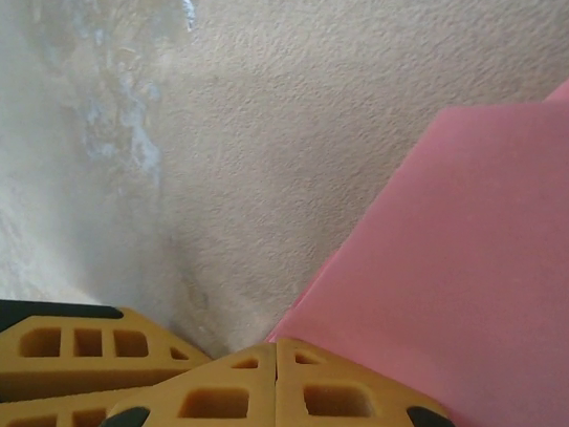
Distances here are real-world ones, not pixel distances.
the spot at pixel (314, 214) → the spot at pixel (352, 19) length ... 37 mm
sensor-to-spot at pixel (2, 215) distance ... 216 mm
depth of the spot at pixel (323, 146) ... 79 mm
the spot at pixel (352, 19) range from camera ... 67 mm
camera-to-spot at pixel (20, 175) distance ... 181 mm
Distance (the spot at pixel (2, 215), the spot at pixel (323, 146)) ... 210 mm
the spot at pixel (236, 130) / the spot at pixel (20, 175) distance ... 141 mm
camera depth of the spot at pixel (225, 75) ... 88 mm
